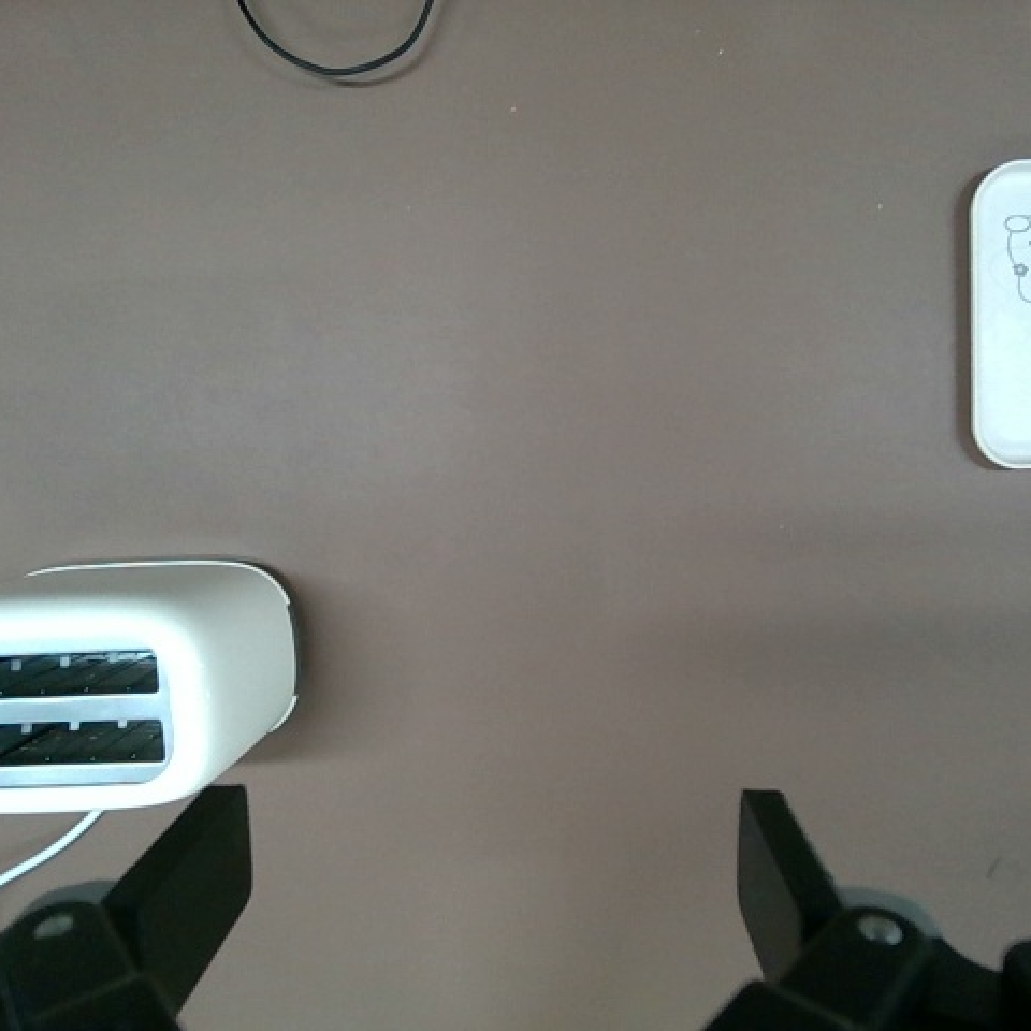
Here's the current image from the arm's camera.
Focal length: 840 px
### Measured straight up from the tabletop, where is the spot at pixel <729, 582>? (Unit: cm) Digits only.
0.0

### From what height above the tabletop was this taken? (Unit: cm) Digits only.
62.4

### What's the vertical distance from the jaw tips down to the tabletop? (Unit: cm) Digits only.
46.6

